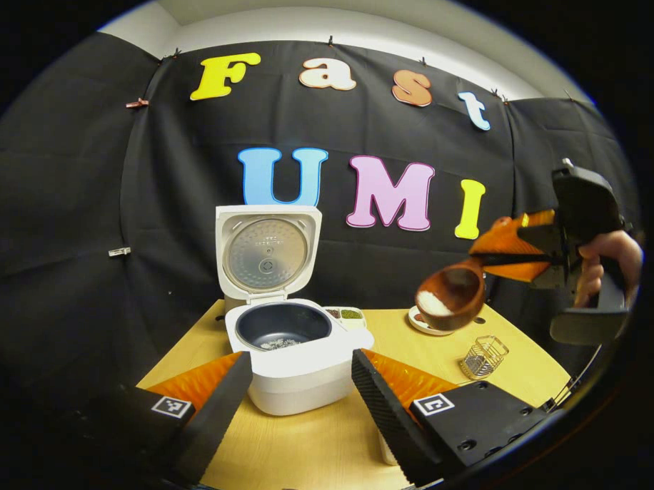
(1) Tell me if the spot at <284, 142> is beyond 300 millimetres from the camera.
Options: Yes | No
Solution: Yes
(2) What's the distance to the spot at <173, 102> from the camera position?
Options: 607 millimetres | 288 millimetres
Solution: 607 millimetres
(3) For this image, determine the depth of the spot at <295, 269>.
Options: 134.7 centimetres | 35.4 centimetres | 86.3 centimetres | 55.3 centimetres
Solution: 55.3 centimetres
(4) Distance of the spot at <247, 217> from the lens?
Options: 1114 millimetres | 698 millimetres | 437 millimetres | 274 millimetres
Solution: 437 millimetres
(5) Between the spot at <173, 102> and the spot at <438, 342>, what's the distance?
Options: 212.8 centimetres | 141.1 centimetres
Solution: 141.1 centimetres
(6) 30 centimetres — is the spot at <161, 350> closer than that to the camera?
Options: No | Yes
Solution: No
